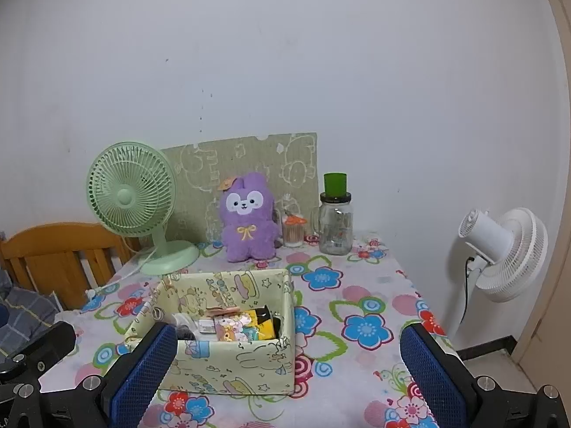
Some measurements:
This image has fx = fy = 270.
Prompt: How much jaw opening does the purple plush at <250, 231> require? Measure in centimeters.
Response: 12 cm

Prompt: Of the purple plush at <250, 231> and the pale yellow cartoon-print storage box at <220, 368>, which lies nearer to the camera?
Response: the pale yellow cartoon-print storage box

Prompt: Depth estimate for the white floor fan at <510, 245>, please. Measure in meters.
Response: 0.55 m

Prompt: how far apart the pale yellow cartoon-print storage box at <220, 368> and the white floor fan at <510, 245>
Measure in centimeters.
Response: 75 cm

